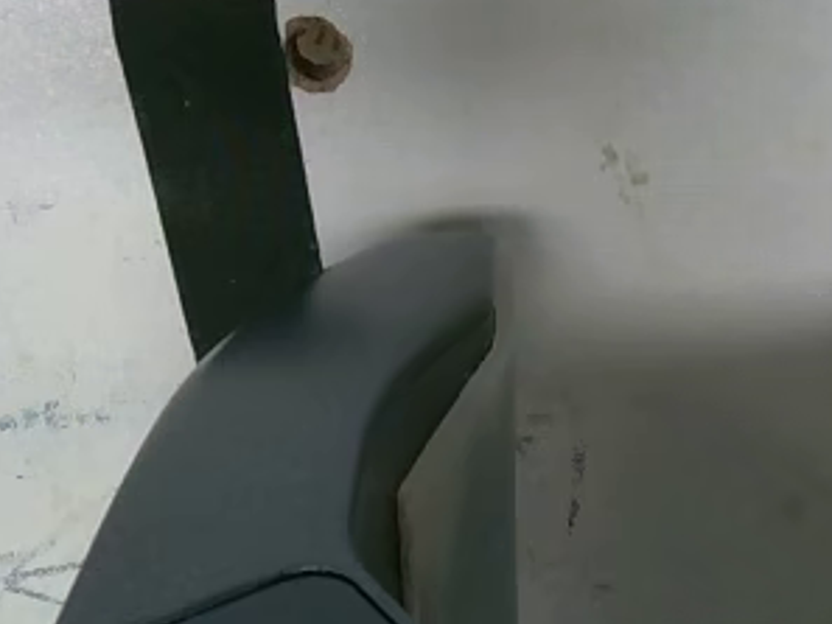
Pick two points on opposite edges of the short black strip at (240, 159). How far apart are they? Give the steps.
Physical size ≈ 2.0 cm
Edges: (150, 176), (301, 149)
Size in the image = √((301 - 150)² + (176 - 149)²) = 153 px
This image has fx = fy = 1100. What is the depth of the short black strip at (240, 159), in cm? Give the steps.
Depth = focal length · physical size / size in the image = 1100 · 2.0 / 153 = 14.4 cm
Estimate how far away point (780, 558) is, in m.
0.180
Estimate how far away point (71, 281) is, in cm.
14.8
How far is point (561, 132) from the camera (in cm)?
14.4
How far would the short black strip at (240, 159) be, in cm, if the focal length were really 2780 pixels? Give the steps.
Depth = focal length · physical size / size in the image = 2780 · 2.0 / 153 = 36.3 cm
